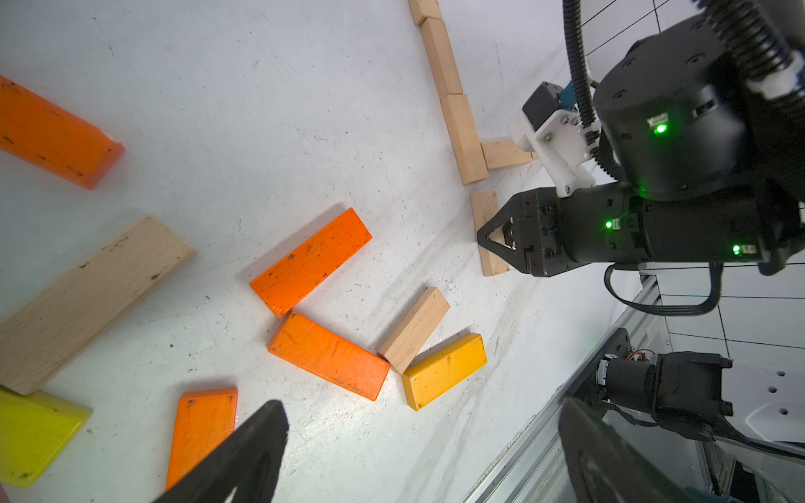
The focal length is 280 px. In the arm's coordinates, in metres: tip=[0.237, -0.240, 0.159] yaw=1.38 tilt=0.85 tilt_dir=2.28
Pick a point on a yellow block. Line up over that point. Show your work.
Yellow block: at (451, 365)
Going straight down, the gripper lands at: (310, 354)
Offset right in the picture ~ 0.128 m
Offset up in the picture ~ -0.022 m
Picture right, in the arm's axes = (cos(yaw), sin(yaw)) = (cos(1.38), sin(1.38)) = (0.190, 0.982)
Picture up, in the arm's axes = (-sin(yaw), cos(yaw)) = (-0.982, 0.190)
Move = offset right * picture right + offset up * picture up = 0.128 * (0.190, 0.982) + (-0.022) * (-0.982, 0.190) = (0.046, 0.122) m
New position = tip + move = (0.237, -0.240) + (0.046, 0.122) = (0.283, -0.118) m
Distance to move = sqrt(0.046**2 + 0.122**2) = 0.130 m
Lined up before the move (within 0.02 m)? 0.130 >= 0.02, so no
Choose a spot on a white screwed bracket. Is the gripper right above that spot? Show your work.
White screwed bracket: at (557, 142)
Going straight down, the gripper lands at: (310, 354)
Offset right in the picture ~ 0.167 m
Offset up in the picture ~ 0.157 m
Picture right, in the arm's axes = (cos(yaw), sin(yaw)) = (cos(1.38), sin(1.38)) = (0.190, 0.982)
Picture up, in the arm's axes = (-sin(yaw), cos(yaw)) = (-0.982, 0.190)
Move = offset right * picture right + offset up * picture up = 0.167 * (0.190, 0.982) + 0.157 * (-0.982, 0.190) = (-0.122, 0.194) m
New position = tip + move = (0.237, -0.240) + (-0.122, 0.194) = (0.115, -0.046) m
Distance to move = sqrt((-0.122)**2 + 0.194**2) = 0.229 m
Lined up (within 0.02 m)? 0.229 >= 0.02, so no
